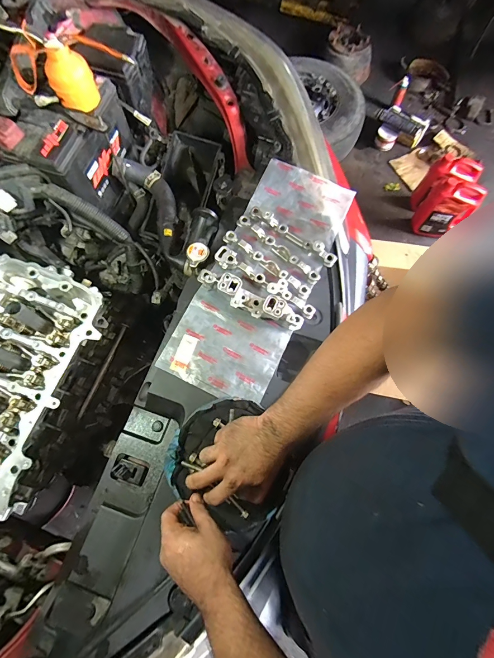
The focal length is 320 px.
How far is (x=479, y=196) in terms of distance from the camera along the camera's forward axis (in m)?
1.506

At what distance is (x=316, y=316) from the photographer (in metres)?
0.592

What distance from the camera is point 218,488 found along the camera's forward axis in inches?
16.96

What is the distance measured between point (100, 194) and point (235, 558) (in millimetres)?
745

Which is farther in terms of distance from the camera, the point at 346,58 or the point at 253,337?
the point at 346,58

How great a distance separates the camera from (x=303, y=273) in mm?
601

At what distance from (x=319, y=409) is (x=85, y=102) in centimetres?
68.3

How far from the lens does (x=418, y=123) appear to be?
193.5 centimetres

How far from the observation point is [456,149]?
197.0cm

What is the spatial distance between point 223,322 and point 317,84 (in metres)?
1.973

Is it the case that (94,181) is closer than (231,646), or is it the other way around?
(231,646)

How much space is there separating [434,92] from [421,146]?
590mm

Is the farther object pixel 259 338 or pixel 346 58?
pixel 346 58

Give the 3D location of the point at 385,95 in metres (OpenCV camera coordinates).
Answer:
(0.943, -1.595, 2.195)

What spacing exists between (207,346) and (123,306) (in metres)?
0.442

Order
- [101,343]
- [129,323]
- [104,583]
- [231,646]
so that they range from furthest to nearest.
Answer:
[129,323], [101,343], [104,583], [231,646]

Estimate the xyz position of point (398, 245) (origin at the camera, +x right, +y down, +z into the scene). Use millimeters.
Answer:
(649, -357, 1377)

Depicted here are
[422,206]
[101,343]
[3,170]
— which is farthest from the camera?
[422,206]

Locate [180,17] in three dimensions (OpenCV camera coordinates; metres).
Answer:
(-0.145, -0.678, 0.700)

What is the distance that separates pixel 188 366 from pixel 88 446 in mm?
499

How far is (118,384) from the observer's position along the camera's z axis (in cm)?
95.7

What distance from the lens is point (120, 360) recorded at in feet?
2.984

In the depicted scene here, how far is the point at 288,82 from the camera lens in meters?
0.705
